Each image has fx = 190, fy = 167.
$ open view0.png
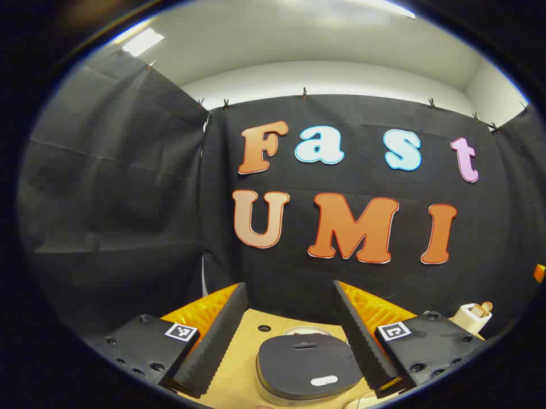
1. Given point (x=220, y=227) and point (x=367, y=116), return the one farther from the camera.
Point (x=220, y=227).
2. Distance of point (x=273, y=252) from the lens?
0.82 m.
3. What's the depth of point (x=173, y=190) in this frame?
0.84 m.
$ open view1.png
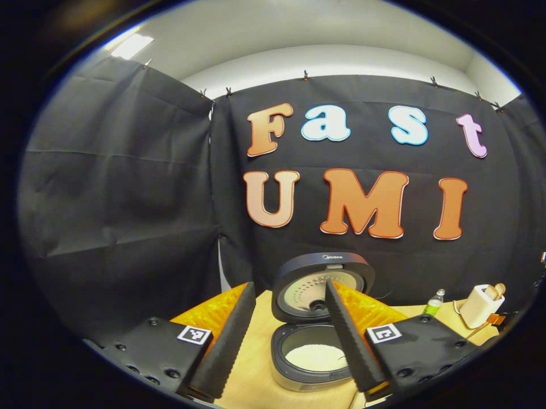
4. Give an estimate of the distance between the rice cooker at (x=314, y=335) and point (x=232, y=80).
1.56 m.
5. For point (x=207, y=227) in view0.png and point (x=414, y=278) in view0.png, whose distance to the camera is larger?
Point (x=207, y=227) in view0.png.
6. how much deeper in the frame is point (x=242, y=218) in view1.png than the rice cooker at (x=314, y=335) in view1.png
0.67 m.
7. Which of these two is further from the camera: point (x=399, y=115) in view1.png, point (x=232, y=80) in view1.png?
Point (x=232, y=80) in view1.png.
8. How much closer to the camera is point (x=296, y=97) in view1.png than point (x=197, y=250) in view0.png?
0.17 m.
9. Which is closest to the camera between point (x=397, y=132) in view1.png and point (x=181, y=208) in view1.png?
Point (x=397, y=132) in view1.png.
